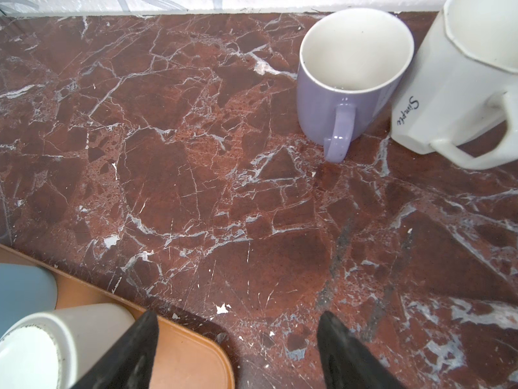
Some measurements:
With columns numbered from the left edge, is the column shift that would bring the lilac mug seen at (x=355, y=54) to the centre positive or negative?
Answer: negative
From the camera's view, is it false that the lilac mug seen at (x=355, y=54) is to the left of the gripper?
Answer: yes
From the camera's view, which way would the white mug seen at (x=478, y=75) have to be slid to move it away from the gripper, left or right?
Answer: right
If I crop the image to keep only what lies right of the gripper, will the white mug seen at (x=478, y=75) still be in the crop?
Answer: yes
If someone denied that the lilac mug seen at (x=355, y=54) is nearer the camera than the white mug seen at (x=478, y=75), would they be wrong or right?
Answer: right
